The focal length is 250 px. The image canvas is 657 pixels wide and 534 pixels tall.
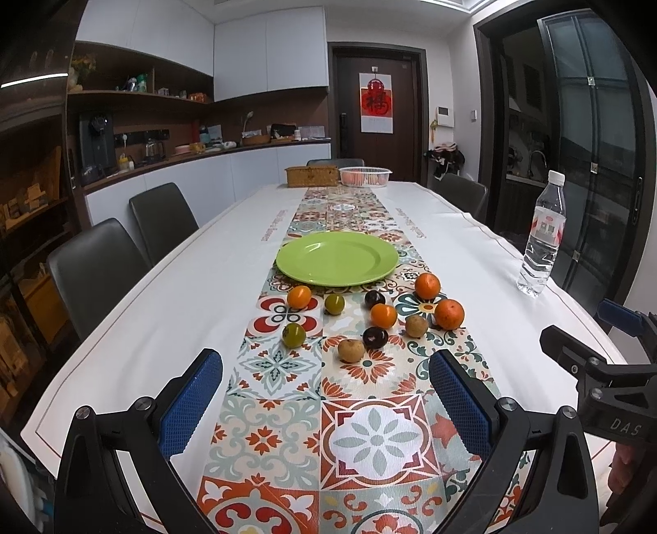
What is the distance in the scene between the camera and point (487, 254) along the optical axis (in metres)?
0.486

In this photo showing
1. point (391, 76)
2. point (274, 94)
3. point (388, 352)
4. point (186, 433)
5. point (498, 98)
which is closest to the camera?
point (186, 433)

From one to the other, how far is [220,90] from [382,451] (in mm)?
2472

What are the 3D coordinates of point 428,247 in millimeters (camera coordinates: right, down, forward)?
(225, -70, 518)

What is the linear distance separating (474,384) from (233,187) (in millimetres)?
2266

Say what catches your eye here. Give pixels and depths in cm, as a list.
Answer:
- largest (449,314): 28.1 cm
- patterned runner (370,436): 18.6 cm
- long table (173,312): 34.5 cm

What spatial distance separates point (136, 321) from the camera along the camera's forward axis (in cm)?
32.3

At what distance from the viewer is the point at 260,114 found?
1956 mm

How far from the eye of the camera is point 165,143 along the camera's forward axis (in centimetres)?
149.3

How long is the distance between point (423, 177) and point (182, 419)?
104.99 inches

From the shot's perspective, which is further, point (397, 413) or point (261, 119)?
point (261, 119)

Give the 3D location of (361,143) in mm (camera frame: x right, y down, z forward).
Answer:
(367, -1368, 2278)

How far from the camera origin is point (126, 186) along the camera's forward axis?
0.801 metres

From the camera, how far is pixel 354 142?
89.71 inches

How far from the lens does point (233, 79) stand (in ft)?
5.085

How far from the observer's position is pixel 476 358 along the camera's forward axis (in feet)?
0.814

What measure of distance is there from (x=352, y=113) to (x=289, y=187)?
5.218 ft
